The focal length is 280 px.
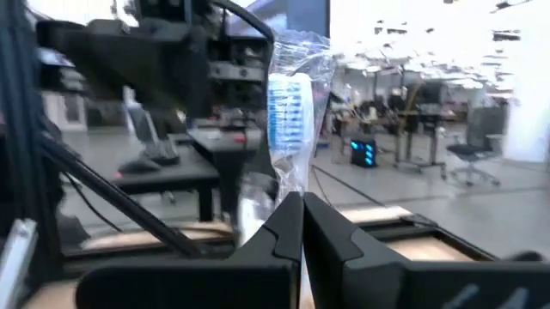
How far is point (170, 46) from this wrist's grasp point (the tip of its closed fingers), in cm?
14.7

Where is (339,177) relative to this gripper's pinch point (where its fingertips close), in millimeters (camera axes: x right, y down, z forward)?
(995, 316, 4214)

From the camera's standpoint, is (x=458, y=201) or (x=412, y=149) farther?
(x=412, y=149)

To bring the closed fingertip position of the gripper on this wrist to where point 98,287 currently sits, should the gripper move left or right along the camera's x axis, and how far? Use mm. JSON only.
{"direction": "left", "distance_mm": 34}

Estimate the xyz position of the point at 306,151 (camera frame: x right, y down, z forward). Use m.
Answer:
(0.013, -0.002, 0.115)

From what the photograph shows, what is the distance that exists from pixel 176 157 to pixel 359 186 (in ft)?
10.696

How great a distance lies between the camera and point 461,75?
183.65 inches

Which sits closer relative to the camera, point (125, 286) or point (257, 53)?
point (125, 286)

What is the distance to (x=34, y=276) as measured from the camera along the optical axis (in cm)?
42.5

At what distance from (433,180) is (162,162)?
416.7 cm

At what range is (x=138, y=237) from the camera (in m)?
0.564

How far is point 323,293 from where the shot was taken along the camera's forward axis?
0.245 ft

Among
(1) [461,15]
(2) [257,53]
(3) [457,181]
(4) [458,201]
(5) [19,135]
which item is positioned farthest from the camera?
(1) [461,15]

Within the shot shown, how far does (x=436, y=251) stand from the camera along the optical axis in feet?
1.748

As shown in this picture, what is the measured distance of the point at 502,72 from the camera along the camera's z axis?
4.465 metres

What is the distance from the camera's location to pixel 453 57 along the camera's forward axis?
4.664m

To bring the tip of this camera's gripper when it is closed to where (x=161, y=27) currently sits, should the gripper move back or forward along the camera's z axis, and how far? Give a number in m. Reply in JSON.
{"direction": "forward", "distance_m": 0.087}

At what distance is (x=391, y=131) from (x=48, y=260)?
524.7 centimetres

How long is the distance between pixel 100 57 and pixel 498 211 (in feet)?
12.677

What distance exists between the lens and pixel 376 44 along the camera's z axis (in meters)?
5.028

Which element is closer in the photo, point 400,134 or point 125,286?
point 125,286

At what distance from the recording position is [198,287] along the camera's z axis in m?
0.036

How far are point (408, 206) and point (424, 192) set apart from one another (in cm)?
63.0

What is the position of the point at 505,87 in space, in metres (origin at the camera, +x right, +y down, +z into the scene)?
(3.731, -1.108, 4.471)

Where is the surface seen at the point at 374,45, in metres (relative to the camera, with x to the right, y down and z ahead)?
(1.803, -2.008, 5.044)

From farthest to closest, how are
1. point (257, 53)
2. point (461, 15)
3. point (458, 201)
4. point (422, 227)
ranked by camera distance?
point (461, 15), point (458, 201), point (422, 227), point (257, 53)

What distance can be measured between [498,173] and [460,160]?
524 millimetres
